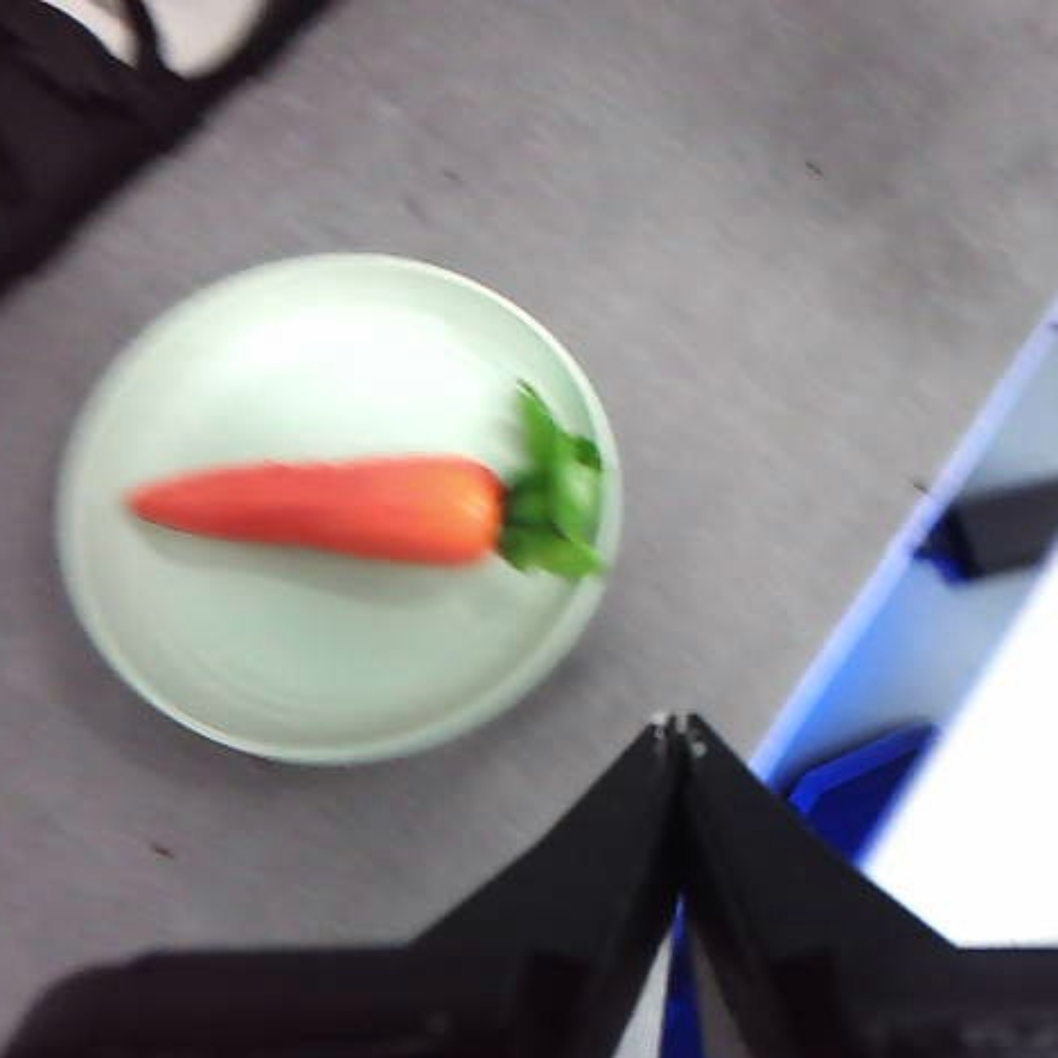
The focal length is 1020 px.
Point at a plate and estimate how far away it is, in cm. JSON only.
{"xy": [296, 655], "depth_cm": 38.6}
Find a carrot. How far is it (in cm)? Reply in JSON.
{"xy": [418, 508], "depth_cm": 37.6}
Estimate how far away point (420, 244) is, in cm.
45.6
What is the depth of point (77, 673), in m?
0.385
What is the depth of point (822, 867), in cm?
9.1
